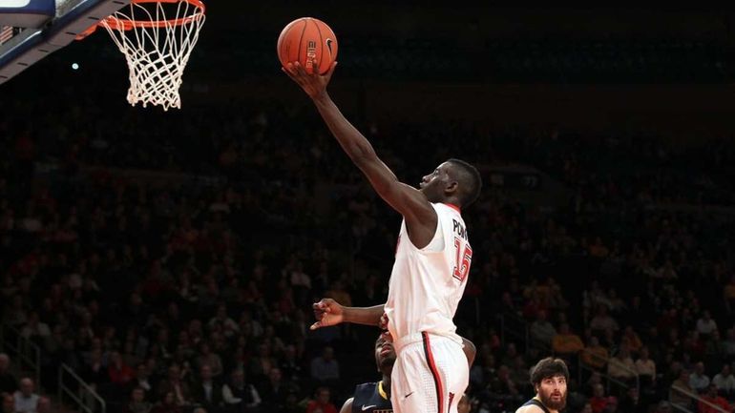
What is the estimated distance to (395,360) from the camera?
5.42 metres

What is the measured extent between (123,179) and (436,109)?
9147 mm

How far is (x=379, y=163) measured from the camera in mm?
4672

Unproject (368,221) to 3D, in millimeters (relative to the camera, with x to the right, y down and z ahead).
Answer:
(22, 239, 19062)

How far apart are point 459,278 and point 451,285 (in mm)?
65

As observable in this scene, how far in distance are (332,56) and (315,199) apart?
15.5 meters

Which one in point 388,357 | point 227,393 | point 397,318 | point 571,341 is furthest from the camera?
point 571,341

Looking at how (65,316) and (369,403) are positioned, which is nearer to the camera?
(369,403)

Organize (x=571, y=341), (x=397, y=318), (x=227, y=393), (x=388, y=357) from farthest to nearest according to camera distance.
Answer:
(x=571, y=341) > (x=227, y=393) > (x=388, y=357) > (x=397, y=318)

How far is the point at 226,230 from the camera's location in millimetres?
17062

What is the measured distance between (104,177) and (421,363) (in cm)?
1320

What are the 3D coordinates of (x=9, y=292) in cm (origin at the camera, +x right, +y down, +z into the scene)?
(-417, 100, 1415)

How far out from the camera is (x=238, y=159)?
20.1 meters

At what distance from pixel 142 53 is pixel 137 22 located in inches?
13.9

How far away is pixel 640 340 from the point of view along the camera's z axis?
56.5 feet

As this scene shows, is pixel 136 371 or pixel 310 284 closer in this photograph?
pixel 136 371

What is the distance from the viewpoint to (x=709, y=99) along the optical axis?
84.0 feet

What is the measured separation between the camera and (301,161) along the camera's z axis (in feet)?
68.4

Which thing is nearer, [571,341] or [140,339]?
[140,339]

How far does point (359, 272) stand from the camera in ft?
60.1

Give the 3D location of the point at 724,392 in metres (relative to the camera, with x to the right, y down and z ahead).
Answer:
(4.59, 2.40, 15.68)

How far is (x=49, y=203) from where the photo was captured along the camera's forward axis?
1600 cm

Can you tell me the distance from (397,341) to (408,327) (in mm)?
87
